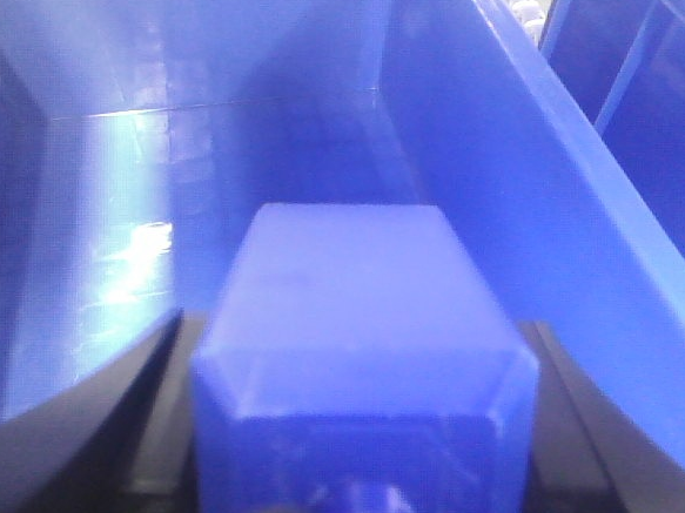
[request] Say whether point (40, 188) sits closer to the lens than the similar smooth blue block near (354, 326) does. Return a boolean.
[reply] False
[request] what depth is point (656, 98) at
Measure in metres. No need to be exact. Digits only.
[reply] 0.38
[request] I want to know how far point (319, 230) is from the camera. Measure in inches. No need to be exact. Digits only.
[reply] 4
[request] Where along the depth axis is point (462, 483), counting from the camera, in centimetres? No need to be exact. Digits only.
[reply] 7
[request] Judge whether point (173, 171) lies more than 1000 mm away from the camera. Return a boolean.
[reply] False
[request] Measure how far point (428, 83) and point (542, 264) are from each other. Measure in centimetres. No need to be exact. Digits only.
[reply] 17
